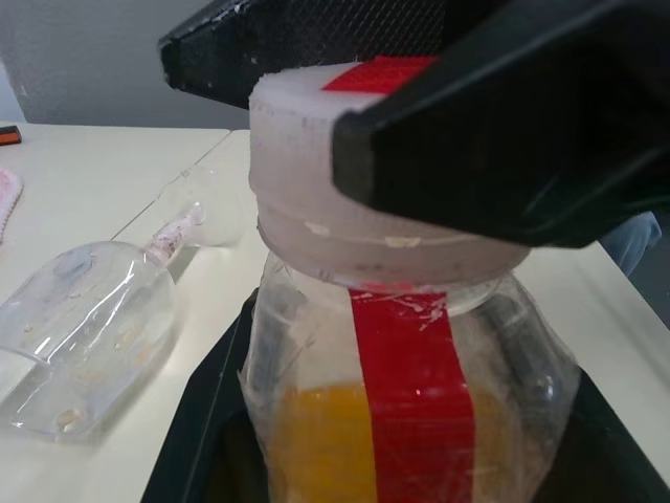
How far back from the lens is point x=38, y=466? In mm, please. 178mm
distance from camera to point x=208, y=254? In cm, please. 31.9cm
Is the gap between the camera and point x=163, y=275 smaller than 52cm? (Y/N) Y
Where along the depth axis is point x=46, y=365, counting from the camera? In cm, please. 21.4cm
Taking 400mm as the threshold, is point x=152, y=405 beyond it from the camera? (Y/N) N
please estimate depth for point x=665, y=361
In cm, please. 22.6cm
